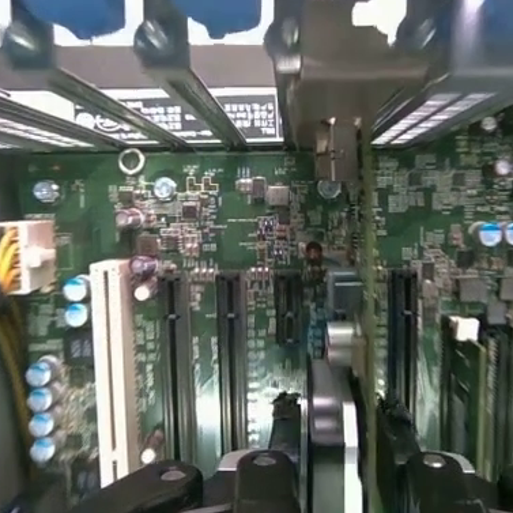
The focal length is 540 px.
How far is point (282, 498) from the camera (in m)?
0.090
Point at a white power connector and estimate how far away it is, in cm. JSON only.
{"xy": [37, 274], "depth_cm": 17.6}
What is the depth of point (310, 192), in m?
0.192
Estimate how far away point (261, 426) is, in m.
0.197
